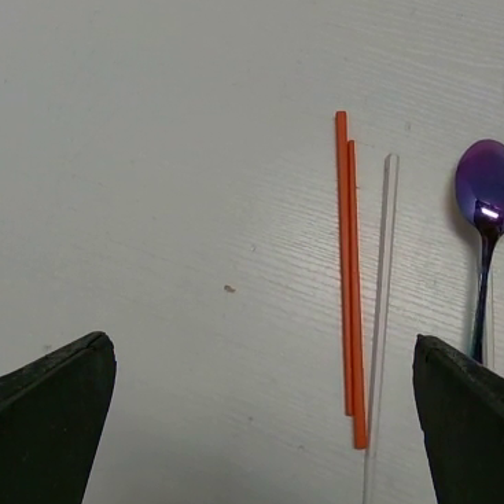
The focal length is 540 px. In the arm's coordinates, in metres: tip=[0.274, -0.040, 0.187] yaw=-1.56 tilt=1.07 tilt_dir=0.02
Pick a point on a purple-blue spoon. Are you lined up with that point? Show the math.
Purple-blue spoon: at (490, 177)
Where the gripper would land if lowered vertically: (282, 368)
Error right in the picture ~ 0.123 m
Error up in the picture ~ 0.109 m
Picture right, in the arm's axes = (cos(yaw), sin(yaw)) = (cos(-1.56), sin(-1.56)) = (0.011, -1.000)
Picture up, in the arm's axes = (-sin(yaw), cos(yaw)) = (1.000, 0.011)
Move = error right * picture right + error up * picture up = 0.123 * (0.011, -1.000) + 0.109 * (1.000, 0.011) = (0.110, -0.122) m
Goal = tip + move = (0.274, -0.040) + (0.110, -0.122) = (0.384, -0.162) m
Length of the move = sqrt(0.110**2 + (-0.122)**2) = 0.164 m
Lined up (within 0.02 m)? 0.164 >= 0.02, so no
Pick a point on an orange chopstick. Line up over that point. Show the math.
Orange chopstick: at (341, 114)
Where the gripper would land if lowered vertically: (282, 368)
Error right in the picture ~ 0.038 m
Error up in the picture ~ 0.160 m
Picture right, in the arm's axes = (cos(yaw), sin(yaw)) = (cos(-1.56), sin(-1.56)) = (0.011, -1.000)
Picture up, in the arm's axes = (-sin(yaw), cos(yaw)) = (1.000, 0.011)
Move = error right * picture right + error up * picture up = 0.038 * (0.011, -1.000) + 0.160 * (1.000, 0.011) = (0.160, -0.036) m
Goal = tip + move = (0.274, -0.040) + (0.160, -0.036) = (0.434, -0.076) m
Length of the move = sqrt(0.160**2 + (-0.036)**2) = 0.164 m
Lined up to begin with (within 0.02 m)? 0.164 >= 0.02, so no
